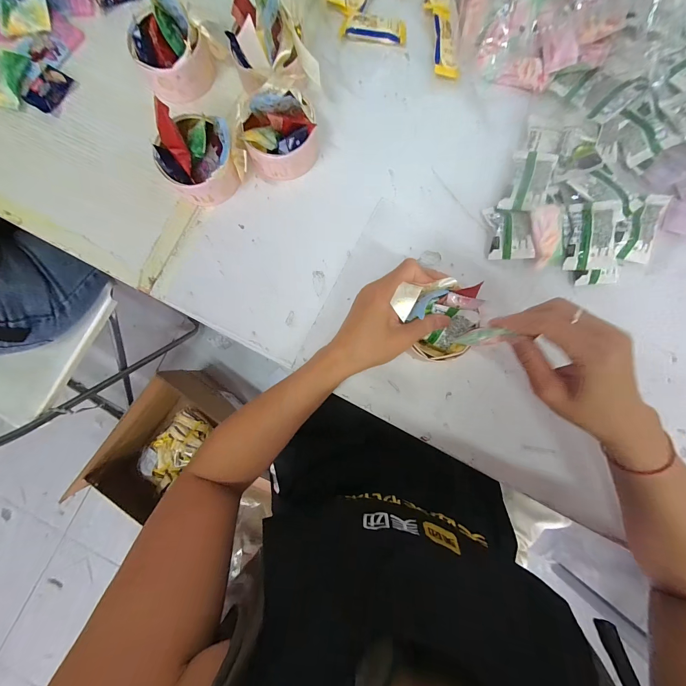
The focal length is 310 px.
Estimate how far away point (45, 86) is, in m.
0.37
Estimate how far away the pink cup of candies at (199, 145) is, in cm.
33.7
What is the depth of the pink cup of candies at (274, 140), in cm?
33.6
